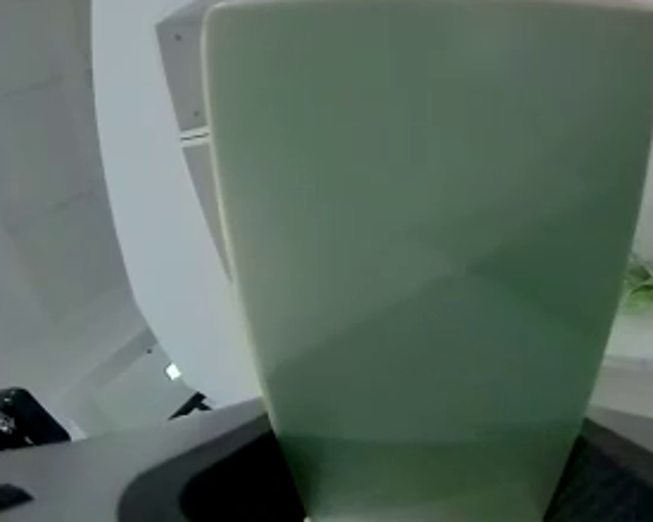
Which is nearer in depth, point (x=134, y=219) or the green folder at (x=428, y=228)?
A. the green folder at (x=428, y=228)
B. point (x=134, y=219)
A
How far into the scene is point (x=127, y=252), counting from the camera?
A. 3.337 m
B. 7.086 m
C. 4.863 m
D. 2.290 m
D
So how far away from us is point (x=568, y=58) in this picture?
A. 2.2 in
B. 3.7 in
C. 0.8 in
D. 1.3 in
D
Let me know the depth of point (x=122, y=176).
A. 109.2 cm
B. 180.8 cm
B
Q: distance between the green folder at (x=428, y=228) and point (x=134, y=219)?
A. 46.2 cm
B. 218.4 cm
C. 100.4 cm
B
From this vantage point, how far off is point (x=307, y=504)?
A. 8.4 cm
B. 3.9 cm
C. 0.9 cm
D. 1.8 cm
A
